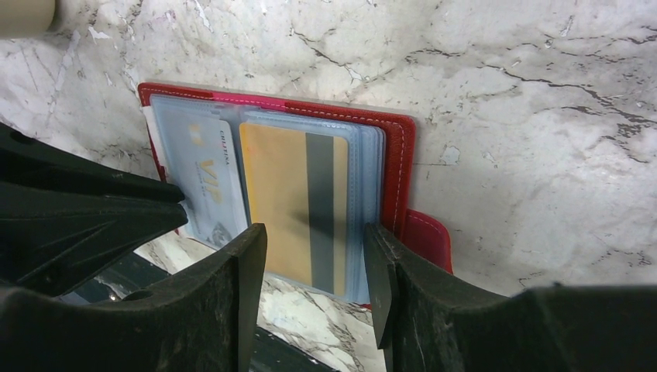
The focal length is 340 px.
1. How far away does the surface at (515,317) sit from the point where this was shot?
The surface at (515,317) sits about 38 mm away.
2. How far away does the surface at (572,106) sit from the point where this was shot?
The surface at (572,106) sits about 104 mm away.
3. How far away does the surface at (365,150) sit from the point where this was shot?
The surface at (365,150) sits about 136 mm away.
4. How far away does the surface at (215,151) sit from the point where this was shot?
The surface at (215,151) sits about 175 mm away.
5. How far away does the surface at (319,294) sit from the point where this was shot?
The surface at (319,294) sits about 196 mm away.
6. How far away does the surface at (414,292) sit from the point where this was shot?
The surface at (414,292) sits about 76 mm away.
